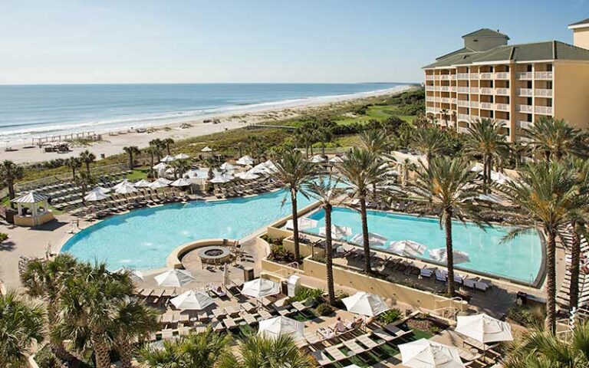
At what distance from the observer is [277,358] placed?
10.2 m

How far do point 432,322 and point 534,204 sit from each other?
5714 mm

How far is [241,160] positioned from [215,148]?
19.4 m

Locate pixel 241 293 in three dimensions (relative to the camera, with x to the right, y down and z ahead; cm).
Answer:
(-223, 464, 2056)

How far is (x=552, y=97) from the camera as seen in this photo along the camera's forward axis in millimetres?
42156

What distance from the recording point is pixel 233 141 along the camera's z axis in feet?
243

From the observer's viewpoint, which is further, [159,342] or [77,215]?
[77,215]

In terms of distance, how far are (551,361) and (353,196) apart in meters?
13.5

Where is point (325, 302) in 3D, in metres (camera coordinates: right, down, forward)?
(1.31, 4.99, 20.42)

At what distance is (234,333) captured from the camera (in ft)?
59.0

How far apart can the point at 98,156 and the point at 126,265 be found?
149ft

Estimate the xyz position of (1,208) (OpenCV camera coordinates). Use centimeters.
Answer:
(-2100, 173, 3478)

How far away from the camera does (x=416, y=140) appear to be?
3856 centimetres

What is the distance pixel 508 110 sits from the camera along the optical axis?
47031 millimetres

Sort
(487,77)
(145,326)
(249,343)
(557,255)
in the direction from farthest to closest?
(487,77)
(557,255)
(145,326)
(249,343)

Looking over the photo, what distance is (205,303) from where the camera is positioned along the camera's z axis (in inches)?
738

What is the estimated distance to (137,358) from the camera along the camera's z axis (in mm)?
14578

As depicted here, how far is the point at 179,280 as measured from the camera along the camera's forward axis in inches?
817

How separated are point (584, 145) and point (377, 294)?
67.6ft

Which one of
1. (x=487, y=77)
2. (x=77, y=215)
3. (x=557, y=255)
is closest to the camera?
(x=557, y=255)

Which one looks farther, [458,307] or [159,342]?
[458,307]

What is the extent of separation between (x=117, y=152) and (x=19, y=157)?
13.7 m

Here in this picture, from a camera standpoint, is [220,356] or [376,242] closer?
[220,356]
